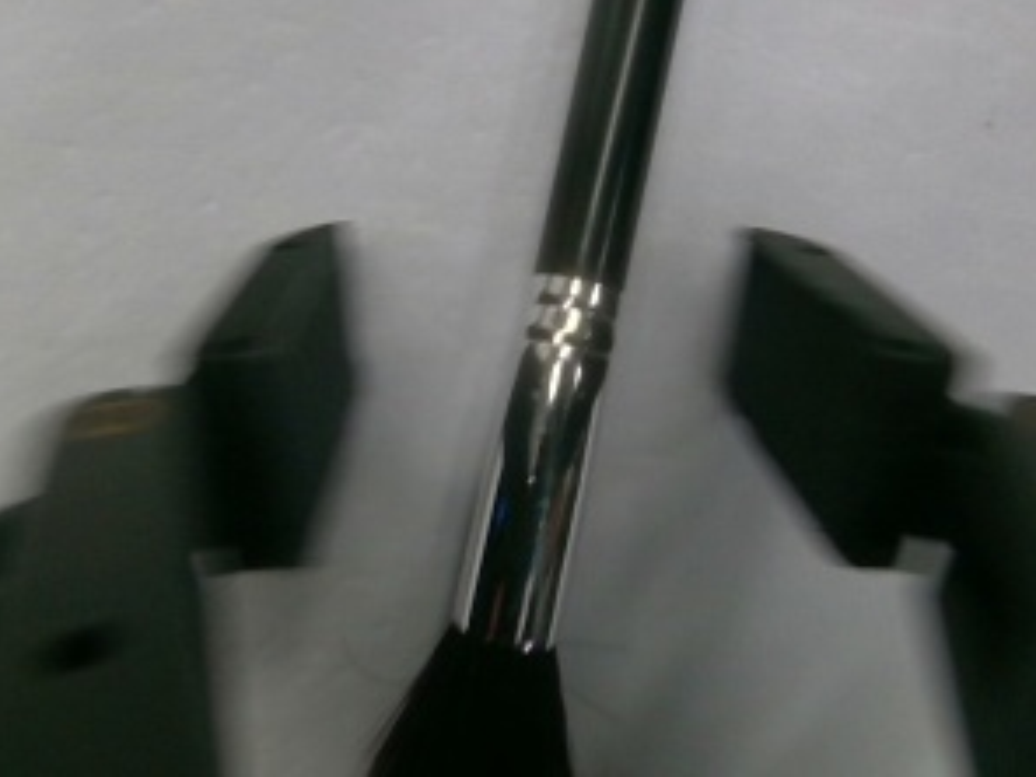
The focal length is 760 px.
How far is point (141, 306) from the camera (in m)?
0.102
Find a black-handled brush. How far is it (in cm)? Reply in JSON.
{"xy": [481, 719], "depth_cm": 8.5}
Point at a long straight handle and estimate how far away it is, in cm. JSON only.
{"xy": [600, 208], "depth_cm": 9.4}
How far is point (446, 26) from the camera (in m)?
0.103
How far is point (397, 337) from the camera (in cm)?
10.3
